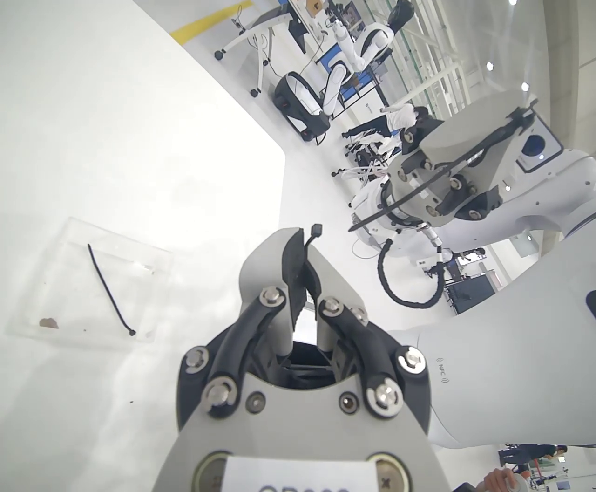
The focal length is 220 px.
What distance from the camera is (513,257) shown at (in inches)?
170.35

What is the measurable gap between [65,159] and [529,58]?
237.44 inches

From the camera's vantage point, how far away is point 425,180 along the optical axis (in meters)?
0.165

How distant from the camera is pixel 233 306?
31.5 centimetres

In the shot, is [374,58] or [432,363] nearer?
[432,363]

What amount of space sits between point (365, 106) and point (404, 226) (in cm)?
531.1

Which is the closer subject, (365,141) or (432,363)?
(432,363)

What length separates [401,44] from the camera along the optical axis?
175.96 inches

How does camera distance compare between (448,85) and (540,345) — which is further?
(448,85)

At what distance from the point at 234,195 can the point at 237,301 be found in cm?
19.9

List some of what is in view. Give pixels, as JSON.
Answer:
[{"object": "spare tie", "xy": [109, 291]}, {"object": "clear tray", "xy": [60, 269]}]

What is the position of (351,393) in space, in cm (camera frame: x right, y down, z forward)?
(1.3, 4.1, 6.1)

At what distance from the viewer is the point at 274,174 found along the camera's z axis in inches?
21.99

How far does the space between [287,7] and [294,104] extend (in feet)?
2.509

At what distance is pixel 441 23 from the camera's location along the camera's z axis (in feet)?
13.096

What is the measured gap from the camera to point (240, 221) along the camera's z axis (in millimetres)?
399

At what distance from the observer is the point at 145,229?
0.861ft

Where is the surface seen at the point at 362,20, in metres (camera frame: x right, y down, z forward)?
(1.148, -4.512, 4.169)
